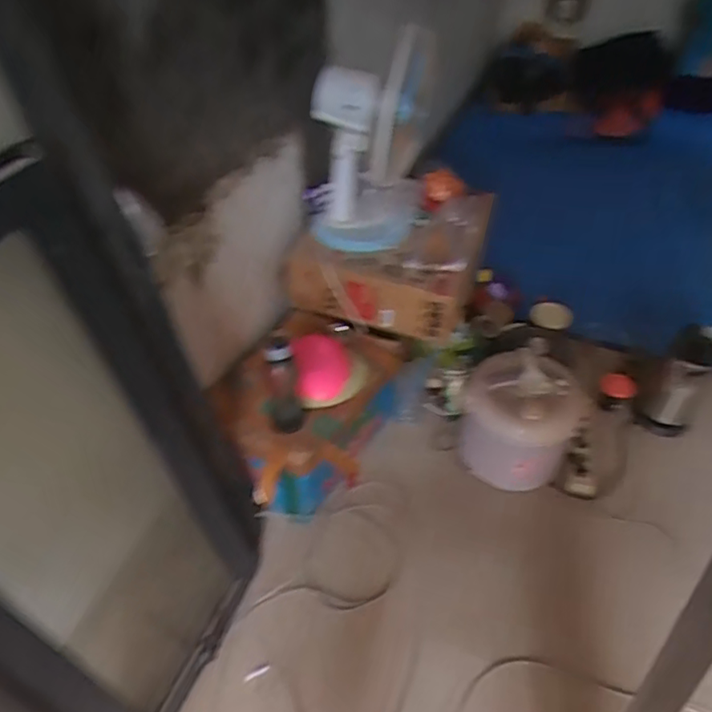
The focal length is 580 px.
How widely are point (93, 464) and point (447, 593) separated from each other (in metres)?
0.772

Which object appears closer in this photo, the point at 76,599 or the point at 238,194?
the point at 76,599

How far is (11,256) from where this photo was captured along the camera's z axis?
68.3cm

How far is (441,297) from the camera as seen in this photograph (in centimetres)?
128.7

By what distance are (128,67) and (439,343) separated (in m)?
0.868

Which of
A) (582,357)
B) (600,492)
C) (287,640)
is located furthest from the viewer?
(582,357)

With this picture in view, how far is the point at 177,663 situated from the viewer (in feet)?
3.681

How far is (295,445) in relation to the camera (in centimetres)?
115.3

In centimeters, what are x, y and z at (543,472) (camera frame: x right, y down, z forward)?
(42.1, 26.2, 131.4)

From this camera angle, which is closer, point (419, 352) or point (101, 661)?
point (101, 661)

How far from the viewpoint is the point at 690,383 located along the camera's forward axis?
4.466 feet

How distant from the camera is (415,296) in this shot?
1.294 m

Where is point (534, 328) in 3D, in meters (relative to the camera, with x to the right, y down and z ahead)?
(0.491, -0.076, 1.607)

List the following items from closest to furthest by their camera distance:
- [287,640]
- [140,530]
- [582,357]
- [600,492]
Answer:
1. [140,530]
2. [287,640]
3. [600,492]
4. [582,357]

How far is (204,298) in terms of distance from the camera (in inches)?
46.71

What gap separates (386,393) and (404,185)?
48.5 cm

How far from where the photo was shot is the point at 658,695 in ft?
1.849

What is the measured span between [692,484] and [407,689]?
2.634 feet

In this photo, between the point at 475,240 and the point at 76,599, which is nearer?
the point at 76,599

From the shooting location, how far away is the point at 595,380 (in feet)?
4.909

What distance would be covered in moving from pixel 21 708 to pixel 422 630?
0.742m

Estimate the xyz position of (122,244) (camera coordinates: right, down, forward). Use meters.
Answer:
(-0.312, -0.149, 0.780)

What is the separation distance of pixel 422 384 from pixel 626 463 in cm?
53.3
